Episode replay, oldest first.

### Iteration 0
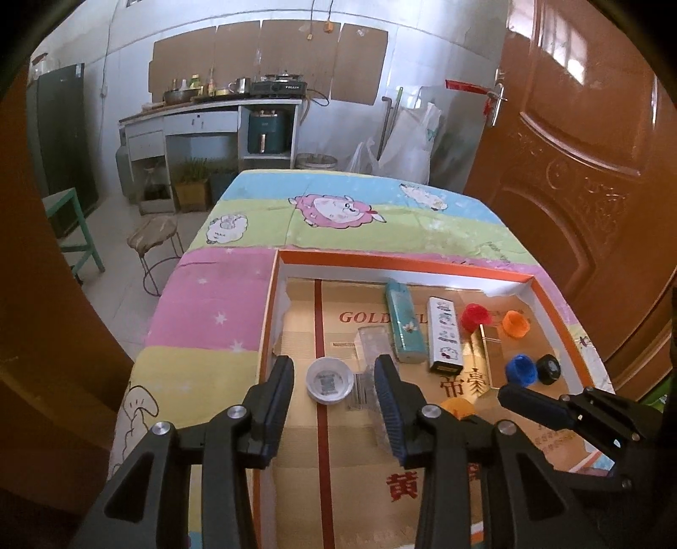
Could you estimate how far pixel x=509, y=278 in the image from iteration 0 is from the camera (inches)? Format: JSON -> {"estimate_in": 10.0}
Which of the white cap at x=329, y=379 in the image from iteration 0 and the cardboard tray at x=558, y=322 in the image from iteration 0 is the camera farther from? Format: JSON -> {"estimate": "cardboard tray"}

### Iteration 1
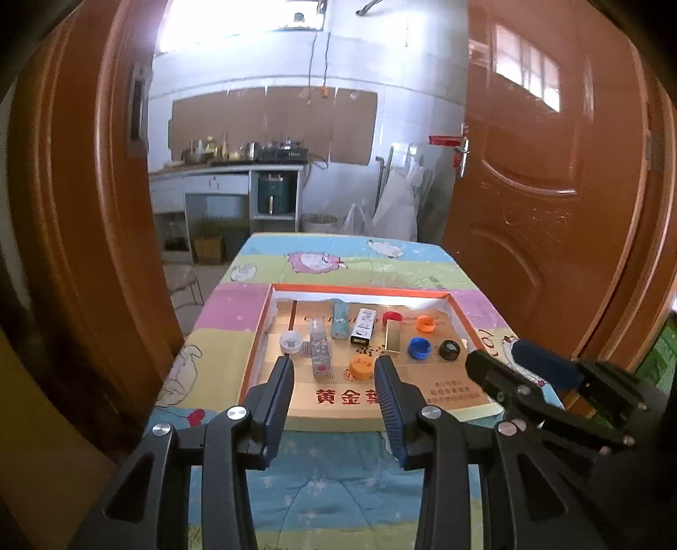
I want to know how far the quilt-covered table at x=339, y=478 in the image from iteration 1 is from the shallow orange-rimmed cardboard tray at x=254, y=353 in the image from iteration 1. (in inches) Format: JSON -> {"estimate_in": 6.6}
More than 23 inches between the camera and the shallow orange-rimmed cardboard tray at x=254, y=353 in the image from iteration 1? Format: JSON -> {"estimate": false}
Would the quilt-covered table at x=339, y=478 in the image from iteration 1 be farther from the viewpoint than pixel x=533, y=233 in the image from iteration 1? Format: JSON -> {"estimate": false}
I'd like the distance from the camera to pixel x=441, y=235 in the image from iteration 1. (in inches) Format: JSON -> {"estimate_in": 60.2}
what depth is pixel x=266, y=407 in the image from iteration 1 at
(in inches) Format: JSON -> {"estimate_in": 3.2}
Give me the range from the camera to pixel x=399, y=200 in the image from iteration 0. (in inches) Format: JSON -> {"estimate_in": 16.2}
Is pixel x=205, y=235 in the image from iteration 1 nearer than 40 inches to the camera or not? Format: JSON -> {"estimate": false}
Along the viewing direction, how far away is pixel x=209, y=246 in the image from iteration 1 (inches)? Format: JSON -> {"estimate_in": 68.5}
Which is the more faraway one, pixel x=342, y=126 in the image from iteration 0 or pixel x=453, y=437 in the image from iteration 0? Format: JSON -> {"estimate": "pixel x=342, y=126 in the image from iteration 0"}
